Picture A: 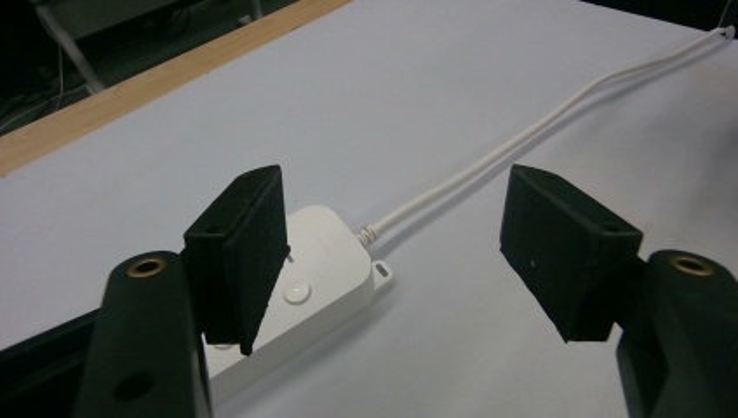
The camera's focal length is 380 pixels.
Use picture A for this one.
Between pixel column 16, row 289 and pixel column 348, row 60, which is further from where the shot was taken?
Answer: It would be pixel column 348, row 60.
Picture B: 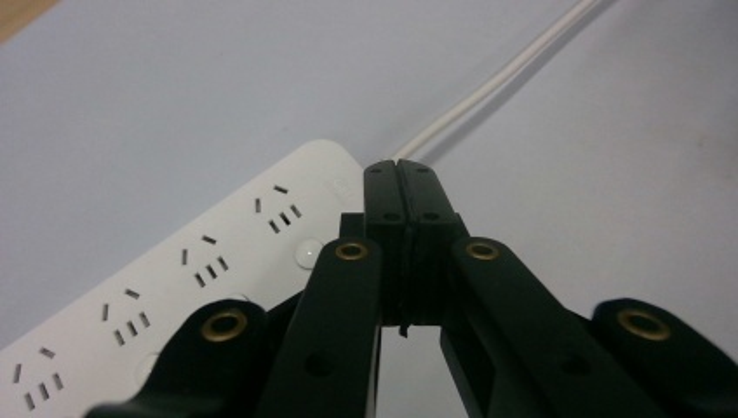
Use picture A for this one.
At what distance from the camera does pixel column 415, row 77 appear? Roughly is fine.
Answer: Somewhere near 390 mm.
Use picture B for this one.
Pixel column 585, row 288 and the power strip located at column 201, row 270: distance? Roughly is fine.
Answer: Around 197 mm.
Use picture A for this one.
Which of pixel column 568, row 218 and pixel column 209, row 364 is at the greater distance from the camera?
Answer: Pixel column 209, row 364 is farther.
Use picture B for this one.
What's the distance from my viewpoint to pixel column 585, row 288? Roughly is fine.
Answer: Its depth is about 200 mm.
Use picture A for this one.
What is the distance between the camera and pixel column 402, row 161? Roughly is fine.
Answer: Depth: 315 mm.
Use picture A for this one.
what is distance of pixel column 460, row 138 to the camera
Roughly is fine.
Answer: That's 328 mm.
